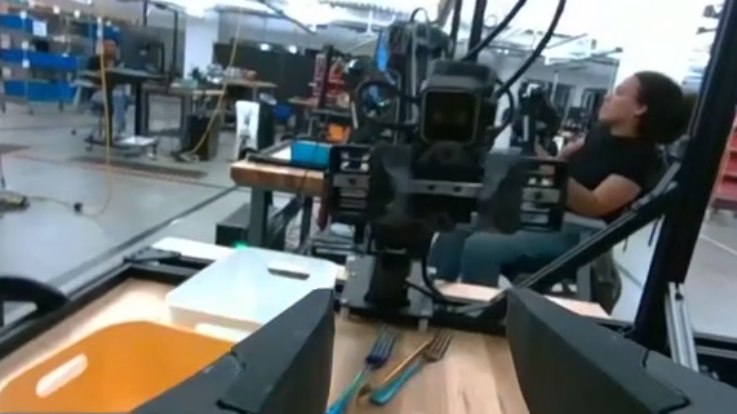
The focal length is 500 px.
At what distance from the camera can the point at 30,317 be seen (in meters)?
0.538

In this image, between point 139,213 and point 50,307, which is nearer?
point 50,307

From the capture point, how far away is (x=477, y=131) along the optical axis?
39.1 centimetres

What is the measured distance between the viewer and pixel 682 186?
0.619 m

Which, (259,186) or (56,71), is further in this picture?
(56,71)

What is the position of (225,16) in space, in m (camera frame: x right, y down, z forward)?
(-1.426, -1.902, 5.070)

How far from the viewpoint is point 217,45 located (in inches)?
201.74

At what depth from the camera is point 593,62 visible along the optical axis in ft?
14.691

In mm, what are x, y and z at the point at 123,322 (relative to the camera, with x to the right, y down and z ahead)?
(-210, 99, 429)

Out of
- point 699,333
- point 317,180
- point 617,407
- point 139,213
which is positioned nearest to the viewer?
point 617,407

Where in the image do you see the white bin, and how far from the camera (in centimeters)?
(253, 287), 54.6 centimeters

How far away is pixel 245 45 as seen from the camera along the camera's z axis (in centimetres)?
511.7

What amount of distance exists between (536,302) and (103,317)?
61.2 centimetres

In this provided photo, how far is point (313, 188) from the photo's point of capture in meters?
1.731

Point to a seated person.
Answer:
[628, 148]

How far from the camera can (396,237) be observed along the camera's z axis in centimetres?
65.3

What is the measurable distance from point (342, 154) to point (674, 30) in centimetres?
470.7

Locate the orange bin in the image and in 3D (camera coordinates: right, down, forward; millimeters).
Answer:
[102,371], at (-222, 138, 414)

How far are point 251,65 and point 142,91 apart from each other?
1.206 m

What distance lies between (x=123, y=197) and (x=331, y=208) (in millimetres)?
4132
